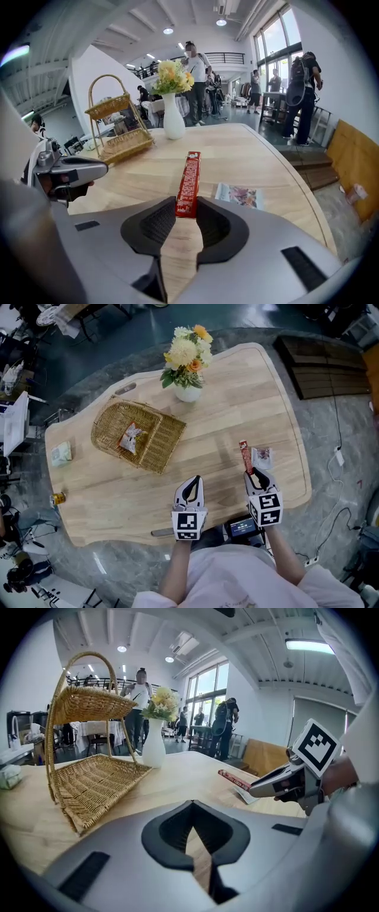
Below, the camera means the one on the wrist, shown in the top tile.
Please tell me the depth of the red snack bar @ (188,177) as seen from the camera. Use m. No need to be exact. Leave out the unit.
0.13
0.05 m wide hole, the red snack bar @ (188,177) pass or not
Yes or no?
Yes
